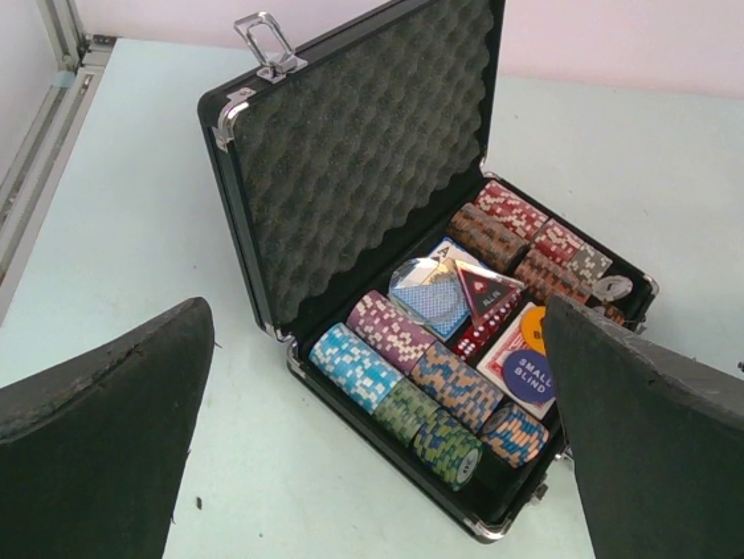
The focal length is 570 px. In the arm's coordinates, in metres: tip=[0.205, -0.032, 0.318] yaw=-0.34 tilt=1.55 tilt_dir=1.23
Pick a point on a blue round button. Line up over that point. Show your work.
Blue round button: at (528, 375)
Where the gripper would land: (318, 549)
Offset right in the image: about 0.162 m
Offset up in the image: about 0.125 m
Image right, in the arm's axes = (cos(yaw), sin(yaw)) = (cos(-0.34), sin(-0.34)) = (0.943, -0.333)
Image up, in the arm's axes = (-sin(yaw), cos(yaw)) = (0.333, 0.943)
Move = offset right * image right + offset up * image up = 0.162 * (0.943, -0.333) + 0.125 * (0.333, 0.943) = (0.194, 0.064) m
New position = tip + move = (0.205, -0.032) + (0.194, 0.064) = (0.399, 0.032) m
Distance to move = sqrt(0.194^2 + 0.064^2) = 0.204 m
Already lined up (within 0.02 m)? 0.204 >= 0.02, so no
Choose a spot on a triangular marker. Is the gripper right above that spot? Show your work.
Triangular marker: at (487, 288)
Where the gripper would land: (318, 549)
Offset right in the image: about 0.136 m
Offset up in the image: about 0.206 m
Image right, in the arm's axes = (cos(yaw), sin(yaw)) = (cos(-0.34), sin(-0.34)) = (0.943, -0.333)
Image up, in the arm's axes = (-sin(yaw), cos(yaw)) = (0.333, 0.943)
Move = offset right * image right + offset up * image up = 0.136 * (0.943, -0.333) + 0.206 * (0.333, 0.943) = (0.197, 0.149) m
New position = tip + move = (0.205, -0.032) + (0.197, 0.149) = (0.402, 0.117) m
Distance to move = sqrt(0.197^2 + 0.149^2) = 0.247 m
Lined up (within 0.02 m)? 0.247 >= 0.02, so no
